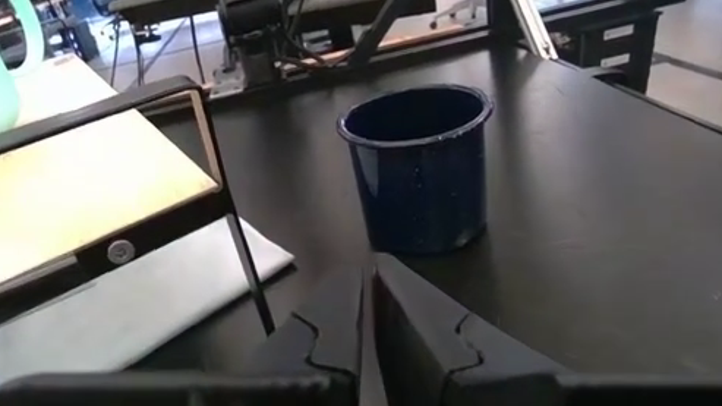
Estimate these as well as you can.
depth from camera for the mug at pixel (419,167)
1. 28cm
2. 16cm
1
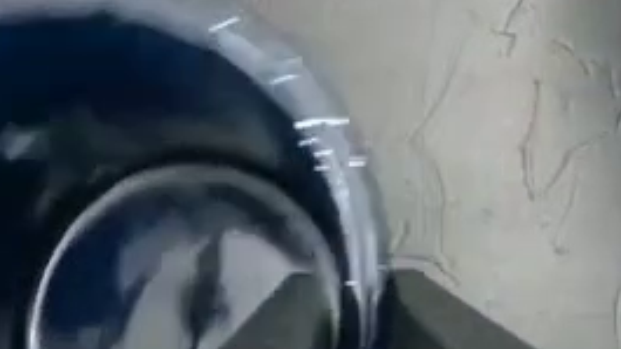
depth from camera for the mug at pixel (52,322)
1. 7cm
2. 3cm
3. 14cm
3
